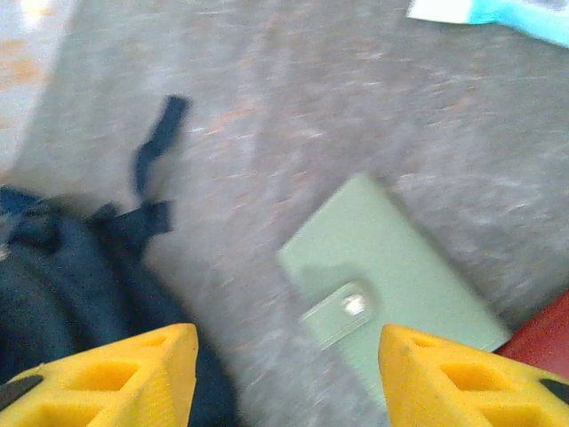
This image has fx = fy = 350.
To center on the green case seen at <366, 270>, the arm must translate right.
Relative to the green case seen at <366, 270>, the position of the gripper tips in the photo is lower.
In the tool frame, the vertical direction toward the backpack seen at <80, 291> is down.
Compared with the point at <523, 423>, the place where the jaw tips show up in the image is higher.
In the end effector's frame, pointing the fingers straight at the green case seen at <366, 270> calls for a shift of 0.04 metres to the right and 0.04 metres down.
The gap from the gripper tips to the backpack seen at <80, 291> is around 0.20 metres.
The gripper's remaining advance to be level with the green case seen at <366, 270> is 0.09 metres.
